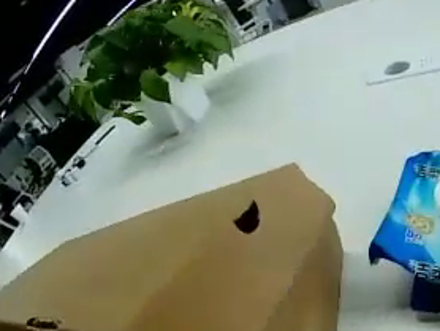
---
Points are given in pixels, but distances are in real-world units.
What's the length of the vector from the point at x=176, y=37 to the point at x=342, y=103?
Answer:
35.6 cm or so.
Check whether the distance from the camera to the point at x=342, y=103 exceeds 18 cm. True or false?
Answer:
True
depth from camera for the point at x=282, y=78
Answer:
About 62.4 cm.
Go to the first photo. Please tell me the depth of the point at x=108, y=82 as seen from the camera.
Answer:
61.6 cm or so.
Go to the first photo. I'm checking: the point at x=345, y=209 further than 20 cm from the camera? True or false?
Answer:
True
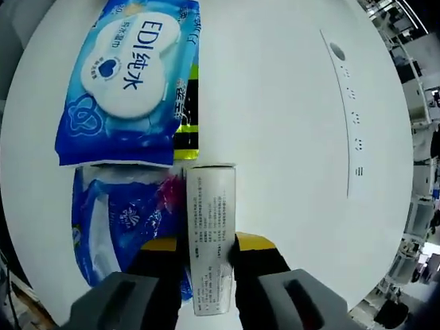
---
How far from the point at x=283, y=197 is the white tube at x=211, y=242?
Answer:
My estimate is 10.8 cm.
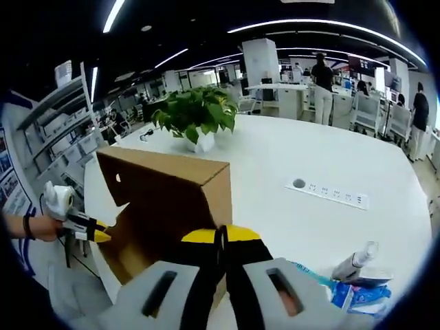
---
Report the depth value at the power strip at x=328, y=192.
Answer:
I'd say 32.9 cm.
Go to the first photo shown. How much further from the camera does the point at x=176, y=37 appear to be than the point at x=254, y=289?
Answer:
Depth difference is 48.8 cm.
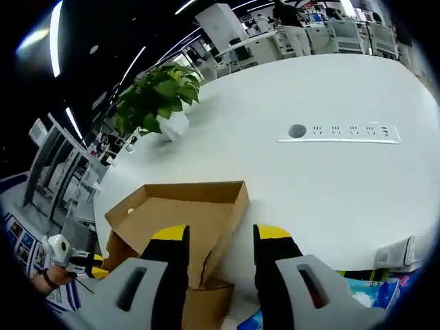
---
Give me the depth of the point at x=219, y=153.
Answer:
Close to 36.4 cm.
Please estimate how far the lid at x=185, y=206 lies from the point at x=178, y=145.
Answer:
Roughly 29.1 cm in a straight line.
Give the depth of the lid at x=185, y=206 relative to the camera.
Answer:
28.2 cm or so.
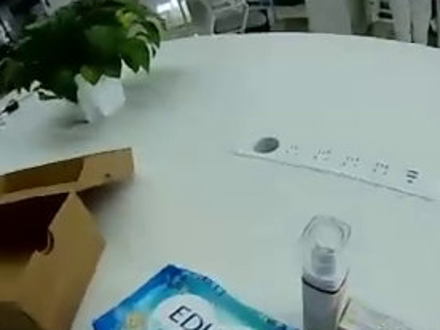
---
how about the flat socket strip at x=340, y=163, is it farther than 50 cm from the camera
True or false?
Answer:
False
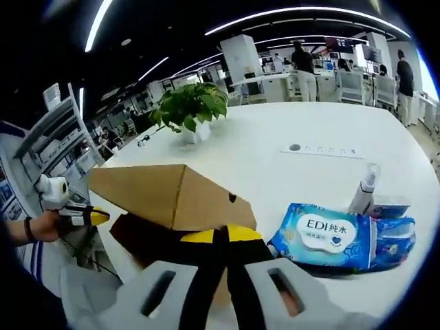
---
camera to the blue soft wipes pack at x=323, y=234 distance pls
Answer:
16.0 cm, roughly.
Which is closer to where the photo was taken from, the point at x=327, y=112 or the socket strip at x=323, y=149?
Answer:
Looks like the socket strip at x=323, y=149.
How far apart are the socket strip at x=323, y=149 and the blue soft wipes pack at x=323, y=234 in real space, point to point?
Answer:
~31.0 cm
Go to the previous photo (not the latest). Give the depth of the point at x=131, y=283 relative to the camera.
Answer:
Around 34.6 cm.
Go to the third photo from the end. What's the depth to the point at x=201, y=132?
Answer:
Roughly 47.6 cm.
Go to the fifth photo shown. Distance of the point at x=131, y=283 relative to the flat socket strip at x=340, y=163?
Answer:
~30.3 cm
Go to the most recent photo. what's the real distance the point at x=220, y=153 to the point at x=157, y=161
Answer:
Somewhere around 34.6 cm.
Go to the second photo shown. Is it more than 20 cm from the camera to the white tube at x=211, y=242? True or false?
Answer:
False
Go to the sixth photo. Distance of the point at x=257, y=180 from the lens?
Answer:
I'd say 37.2 cm.
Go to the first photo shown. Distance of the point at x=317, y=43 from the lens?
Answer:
The point at x=317, y=43 sits about 69.3 cm away.
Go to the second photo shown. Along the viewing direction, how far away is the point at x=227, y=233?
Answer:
Close to 9.4 cm.
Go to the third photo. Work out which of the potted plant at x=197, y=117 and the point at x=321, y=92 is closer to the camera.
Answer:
The potted plant at x=197, y=117 is nearer.
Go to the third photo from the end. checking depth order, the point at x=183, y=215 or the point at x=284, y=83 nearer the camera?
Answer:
I'd say the point at x=183, y=215.
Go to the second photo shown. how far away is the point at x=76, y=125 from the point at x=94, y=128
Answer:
Best guess: 1.6 cm.
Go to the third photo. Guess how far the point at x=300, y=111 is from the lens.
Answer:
Its depth is about 271.6 cm.
